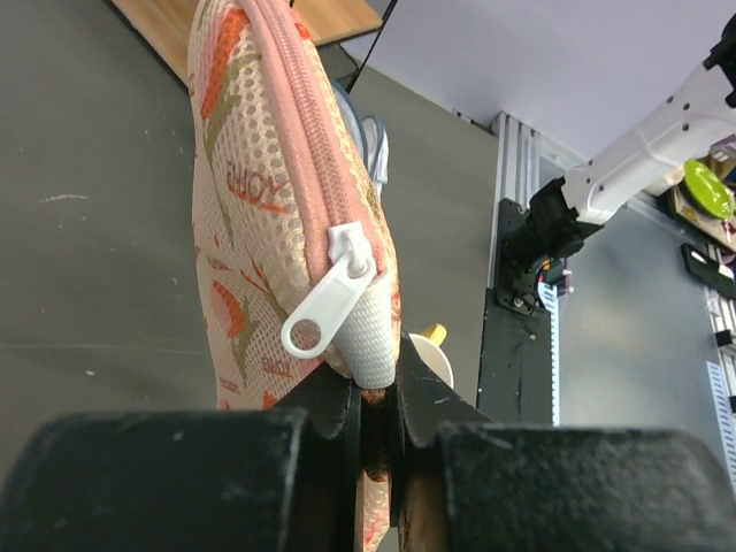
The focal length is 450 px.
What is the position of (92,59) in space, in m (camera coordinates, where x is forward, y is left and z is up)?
(0.522, 0.331, 0.256)

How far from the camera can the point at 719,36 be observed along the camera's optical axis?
26.67 inches

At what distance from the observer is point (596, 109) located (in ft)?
2.665

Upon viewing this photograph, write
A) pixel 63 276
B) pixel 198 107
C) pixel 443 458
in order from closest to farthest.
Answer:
pixel 443 458 < pixel 198 107 < pixel 63 276

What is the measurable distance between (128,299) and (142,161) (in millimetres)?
164

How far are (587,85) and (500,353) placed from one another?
51.4cm

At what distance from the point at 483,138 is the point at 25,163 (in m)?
0.654

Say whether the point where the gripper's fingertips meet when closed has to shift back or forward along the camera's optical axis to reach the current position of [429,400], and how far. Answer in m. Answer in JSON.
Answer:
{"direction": "back", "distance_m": 0.066}

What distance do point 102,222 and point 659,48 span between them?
83.1 centimetres

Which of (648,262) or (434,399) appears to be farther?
(648,262)

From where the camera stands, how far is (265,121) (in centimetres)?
9.4

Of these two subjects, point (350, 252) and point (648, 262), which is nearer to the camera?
point (350, 252)

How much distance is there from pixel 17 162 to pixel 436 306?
483mm

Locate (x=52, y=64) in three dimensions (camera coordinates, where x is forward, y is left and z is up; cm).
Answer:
(49.6, 35.9, 23.6)

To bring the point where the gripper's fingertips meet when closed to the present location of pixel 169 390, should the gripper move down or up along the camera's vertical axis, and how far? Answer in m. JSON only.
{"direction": "down", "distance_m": 0.086}

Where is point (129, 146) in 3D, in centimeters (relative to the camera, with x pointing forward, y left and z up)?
(49.7, 27.3, 14.5)

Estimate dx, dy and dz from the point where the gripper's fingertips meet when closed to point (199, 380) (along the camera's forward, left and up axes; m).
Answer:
(0.280, 0.168, -0.080)

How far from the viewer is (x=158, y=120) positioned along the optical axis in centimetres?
52.5

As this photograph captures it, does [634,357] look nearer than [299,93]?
No

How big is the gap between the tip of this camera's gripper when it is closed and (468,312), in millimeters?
478

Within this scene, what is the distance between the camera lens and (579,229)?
0.554 m

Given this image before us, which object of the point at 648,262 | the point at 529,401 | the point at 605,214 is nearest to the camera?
the point at 605,214

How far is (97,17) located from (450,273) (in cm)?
55.1

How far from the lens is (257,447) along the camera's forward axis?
33 mm

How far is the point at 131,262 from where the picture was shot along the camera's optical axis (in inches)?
17.58

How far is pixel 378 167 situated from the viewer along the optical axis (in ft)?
1.424

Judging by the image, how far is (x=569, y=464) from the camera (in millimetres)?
32
